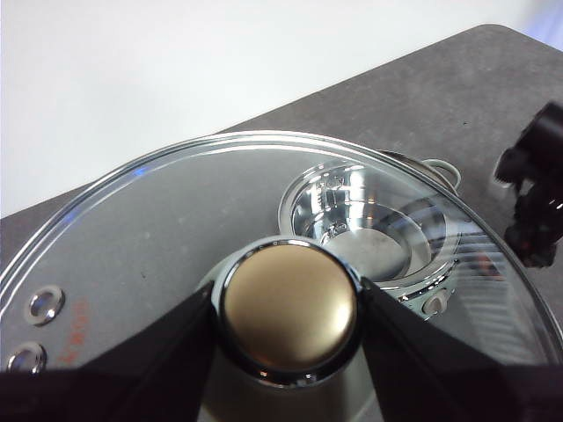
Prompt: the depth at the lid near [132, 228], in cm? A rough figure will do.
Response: Approx. 22 cm

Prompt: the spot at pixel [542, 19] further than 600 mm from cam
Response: Yes

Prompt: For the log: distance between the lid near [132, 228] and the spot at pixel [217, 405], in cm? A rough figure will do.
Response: Approx. 13 cm

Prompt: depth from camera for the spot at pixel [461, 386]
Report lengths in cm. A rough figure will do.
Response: Approx. 7 cm

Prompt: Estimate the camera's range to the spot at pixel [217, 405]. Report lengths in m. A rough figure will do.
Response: Approx. 0.12 m

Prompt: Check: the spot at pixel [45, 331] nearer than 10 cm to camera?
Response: No

